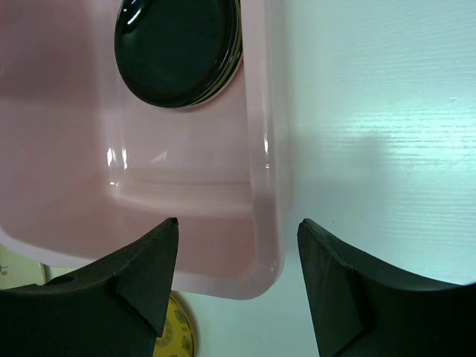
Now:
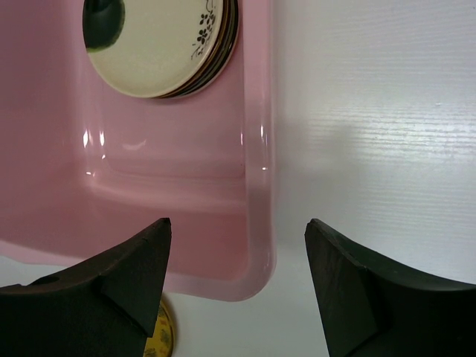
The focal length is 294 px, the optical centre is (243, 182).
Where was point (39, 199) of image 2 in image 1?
[67, 208]
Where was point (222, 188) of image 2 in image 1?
[237, 193]
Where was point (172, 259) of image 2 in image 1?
[185, 261]
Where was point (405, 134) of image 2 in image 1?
[420, 131]
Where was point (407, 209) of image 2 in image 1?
[426, 208]
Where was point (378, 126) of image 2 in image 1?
[390, 124]
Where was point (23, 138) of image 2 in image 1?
[52, 152]
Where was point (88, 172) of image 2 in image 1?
[112, 183]
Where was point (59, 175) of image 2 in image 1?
[85, 185]
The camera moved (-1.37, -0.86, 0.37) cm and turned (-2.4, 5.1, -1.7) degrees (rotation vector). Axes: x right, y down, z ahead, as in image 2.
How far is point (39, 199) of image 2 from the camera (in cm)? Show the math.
Match in image 1: (67, 208)
Lens distortion: small
Corrected for the turn = (67, 208) rotated by (2.4, -5.1, 1.7) degrees = (29, 191)
Parallax in x = 29 − 39 = -10 px
Pixels from centre = 29 − 243 = -214 px
Depth = (focal length × move right − pixels from centre × move ahead) ÷ parallax = (294 × (-1.37) − (-214) × 0.37) ÷ (-10) = (-402.78 − (-79.18)) ÷ (-10) = -323.6 ÷ (-10) = 32.4 cm
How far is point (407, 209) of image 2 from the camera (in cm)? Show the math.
Match in image 1: (426, 208)
Lens distortion: small
Corrected for the turn = (426, 208) rotated by (2.4, -5.1, 1.7) degrees = (390, 199)
Parallax in x = 390 − 407 = -17 px
Pixels from centre = 390 − 243 = 147 px
Depth = (focal length × move right − pixels from centre × move ahead) ÷ parallax = (294 × (-1.37) − 147 × 0.37) ÷ (-17) = (-402.78 − 54.39) ÷ (-17) = -457.17 ÷ (-17) = 26.9 cm
